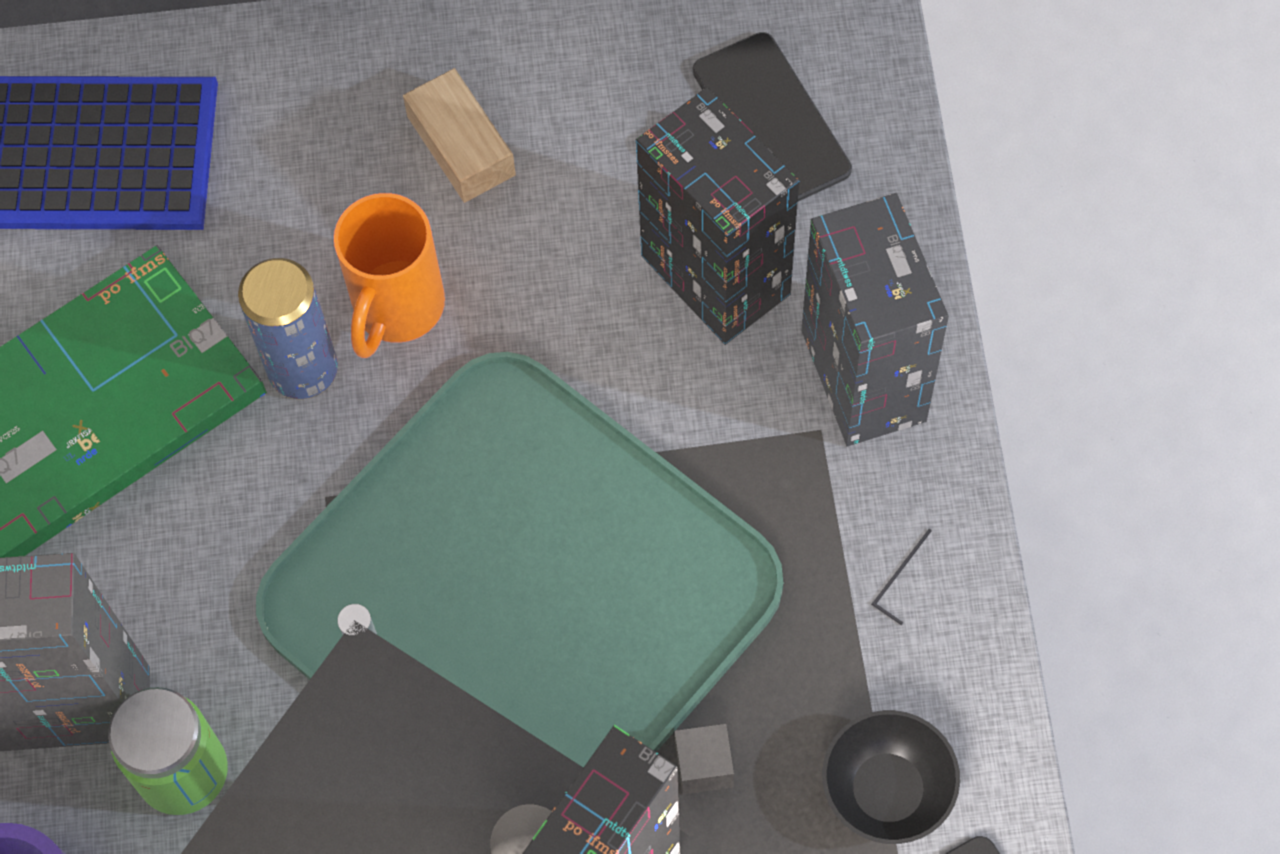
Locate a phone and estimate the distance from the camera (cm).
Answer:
(775,109), 192.3 cm

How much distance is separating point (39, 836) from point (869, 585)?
60.0cm

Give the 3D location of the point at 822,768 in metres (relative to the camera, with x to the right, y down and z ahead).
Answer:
(0.124, 0.232, 1.689)

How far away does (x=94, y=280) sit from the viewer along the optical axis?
188.7 centimetres

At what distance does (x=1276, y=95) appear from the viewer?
2.735m

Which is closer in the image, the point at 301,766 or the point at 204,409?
the point at 301,766

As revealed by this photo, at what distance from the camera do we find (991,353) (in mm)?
2619

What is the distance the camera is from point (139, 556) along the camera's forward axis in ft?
5.896

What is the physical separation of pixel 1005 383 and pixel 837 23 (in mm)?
735

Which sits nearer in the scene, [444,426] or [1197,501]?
[444,426]

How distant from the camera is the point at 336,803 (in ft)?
4.253

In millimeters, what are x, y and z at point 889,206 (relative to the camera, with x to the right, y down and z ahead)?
(170, -150, 1693)

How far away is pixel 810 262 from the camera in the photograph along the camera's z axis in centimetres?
174.0

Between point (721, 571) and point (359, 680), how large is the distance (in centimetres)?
50.2

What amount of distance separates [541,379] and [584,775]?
2.436 feet

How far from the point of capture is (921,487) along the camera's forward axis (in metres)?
1.804

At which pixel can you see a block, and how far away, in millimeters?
(459,135), 1889 millimeters

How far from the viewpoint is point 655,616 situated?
1766 mm

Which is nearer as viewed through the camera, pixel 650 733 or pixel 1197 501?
pixel 650 733
